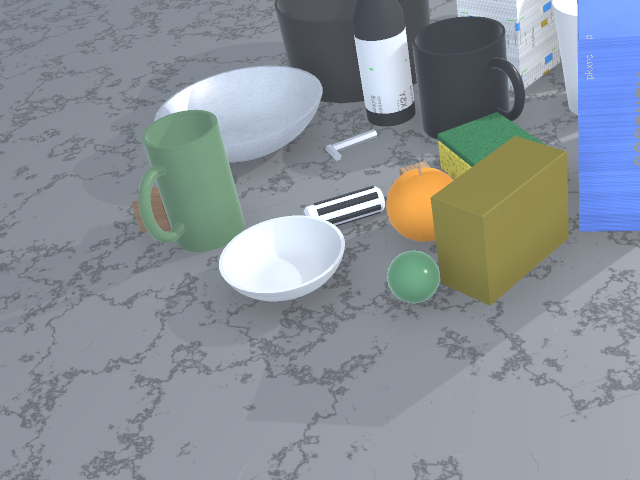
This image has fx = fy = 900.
[request] ok so pixel (262, 300) and the hex key seen at (349, 143), which one is further away from the camera in this shot
[reply] hex key seen at (349, 143)
[request] Determine whether the screwdriver seen at (348, 206) is positioned farther from the camera than the ball seen at (413, 276).
[reply] yes
[request] Could you estimate how far the box seen at (501, 218) is from the camera in metres?
[reply] 0.637
[request] Give an estimate of the distance between the screwdriver seen at (348, 206) and the box seen at (501, 218). I need it in metres.
[reply] 0.173
[request] Work out how much farther pixel (126, 333) lies from the camera than pixel (424, 467) does. I need it in metres.
[reply] 0.160
[request] what is distance of pixel (435, 467) to the camera
I need it in metres.
[reply] 0.554
[request] Which would the camera see as farther away: pixel (456, 238) or pixel (385, 106)?
[reply] pixel (385, 106)
[request] Report the depth value at pixel (132, 197). I need it in metres.
[reply] 0.891
